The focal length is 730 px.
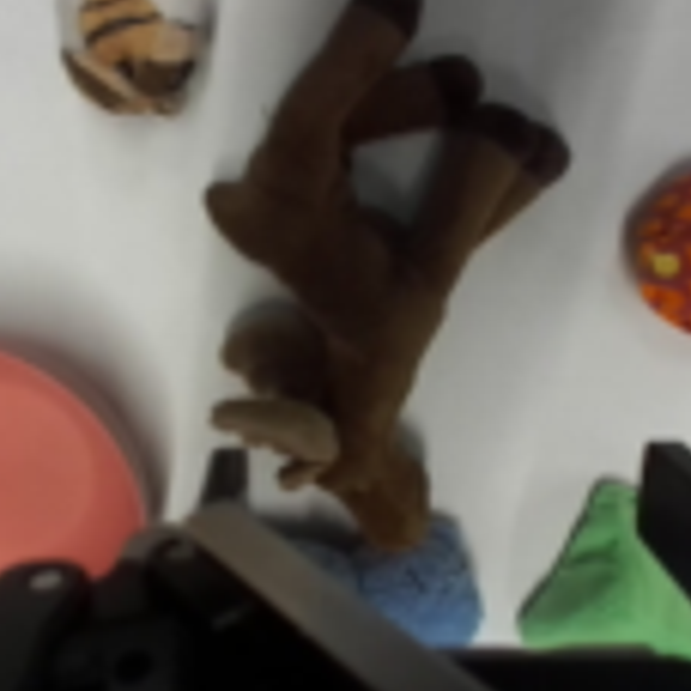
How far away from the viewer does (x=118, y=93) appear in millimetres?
265

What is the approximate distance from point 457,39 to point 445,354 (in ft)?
0.451

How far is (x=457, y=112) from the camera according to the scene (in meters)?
0.300

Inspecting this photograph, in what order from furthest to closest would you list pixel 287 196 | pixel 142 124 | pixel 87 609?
pixel 142 124, pixel 287 196, pixel 87 609

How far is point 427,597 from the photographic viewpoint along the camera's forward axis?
1.079 feet

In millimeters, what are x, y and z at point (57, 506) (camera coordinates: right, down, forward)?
(-144, 80, 356)

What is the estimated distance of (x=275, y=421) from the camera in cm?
27.8

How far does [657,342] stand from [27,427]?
301 millimetres

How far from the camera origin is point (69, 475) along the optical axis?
0.353 m

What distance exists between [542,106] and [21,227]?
23.6 centimetres

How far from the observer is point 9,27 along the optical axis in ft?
0.997

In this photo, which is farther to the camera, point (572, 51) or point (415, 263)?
point (572, 51)

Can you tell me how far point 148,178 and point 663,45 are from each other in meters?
0.226

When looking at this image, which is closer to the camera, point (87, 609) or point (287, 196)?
point (87, 609)

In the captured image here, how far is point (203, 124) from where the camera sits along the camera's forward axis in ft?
1.044

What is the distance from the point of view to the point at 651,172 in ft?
1.089

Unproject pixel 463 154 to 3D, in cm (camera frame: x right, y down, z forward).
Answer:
(4.5, -7.4, 28.8)

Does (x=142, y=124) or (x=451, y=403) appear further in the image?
(x=451, y=403)

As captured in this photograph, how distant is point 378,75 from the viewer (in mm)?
291

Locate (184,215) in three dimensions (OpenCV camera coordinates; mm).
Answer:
(-73, -59, 327)

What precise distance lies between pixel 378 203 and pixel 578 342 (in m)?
0.114

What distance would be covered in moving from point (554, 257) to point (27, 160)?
239mm

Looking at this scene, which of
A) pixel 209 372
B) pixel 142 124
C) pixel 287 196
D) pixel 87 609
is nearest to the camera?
pixel 87 609
